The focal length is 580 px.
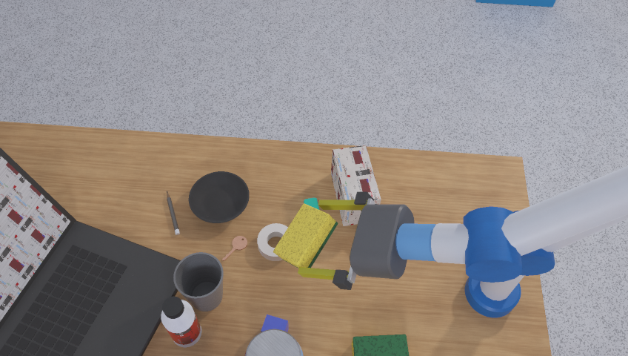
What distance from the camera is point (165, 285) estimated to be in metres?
0.985

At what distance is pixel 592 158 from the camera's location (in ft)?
7.140

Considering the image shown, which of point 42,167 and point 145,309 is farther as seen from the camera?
point 42,167

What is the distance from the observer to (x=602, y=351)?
1.783 metres

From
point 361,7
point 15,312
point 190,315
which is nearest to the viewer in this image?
point 190,315

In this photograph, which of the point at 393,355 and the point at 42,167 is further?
the point at 42,167

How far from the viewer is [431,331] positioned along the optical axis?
3.150 feet

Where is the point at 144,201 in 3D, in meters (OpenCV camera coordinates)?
(-0.319, 0.044, 1.087)

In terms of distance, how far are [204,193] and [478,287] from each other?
0.522 metres

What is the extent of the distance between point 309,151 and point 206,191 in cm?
21.8

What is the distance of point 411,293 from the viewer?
0.996m

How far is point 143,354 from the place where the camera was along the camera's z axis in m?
0.931

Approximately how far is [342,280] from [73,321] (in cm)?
47.0

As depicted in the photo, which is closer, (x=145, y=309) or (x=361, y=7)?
(x=145, y=309)

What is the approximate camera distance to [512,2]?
8.591 ft

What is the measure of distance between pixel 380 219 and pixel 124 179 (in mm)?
559

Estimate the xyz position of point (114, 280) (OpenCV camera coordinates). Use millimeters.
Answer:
(-342, 176, 987)

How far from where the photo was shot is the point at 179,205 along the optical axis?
1084 mm

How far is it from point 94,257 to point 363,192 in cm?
49.6

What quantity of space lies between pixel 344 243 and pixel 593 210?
0.475 meters

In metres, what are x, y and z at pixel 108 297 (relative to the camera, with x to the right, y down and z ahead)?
(-0.346, 0.202, 0.971)

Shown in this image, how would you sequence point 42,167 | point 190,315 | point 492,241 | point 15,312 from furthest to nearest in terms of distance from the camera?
point 42,167
point 15,312
point 190,315
point 492,241

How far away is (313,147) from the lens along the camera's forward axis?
3.804ft
